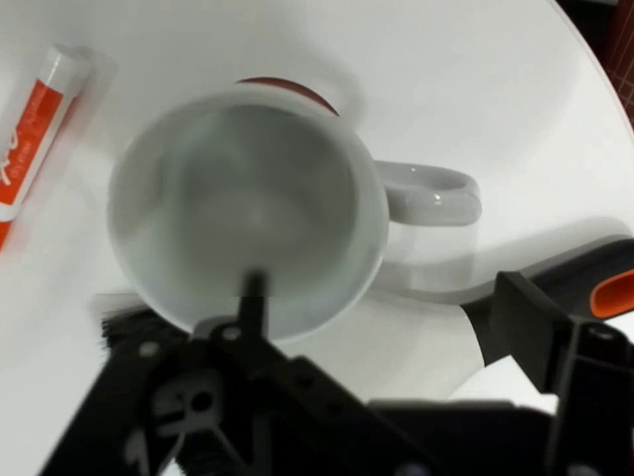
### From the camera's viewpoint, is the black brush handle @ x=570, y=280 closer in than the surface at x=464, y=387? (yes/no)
Yes.

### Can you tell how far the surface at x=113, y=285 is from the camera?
26.6 centimetres.

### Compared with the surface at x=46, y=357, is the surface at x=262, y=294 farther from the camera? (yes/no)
No.

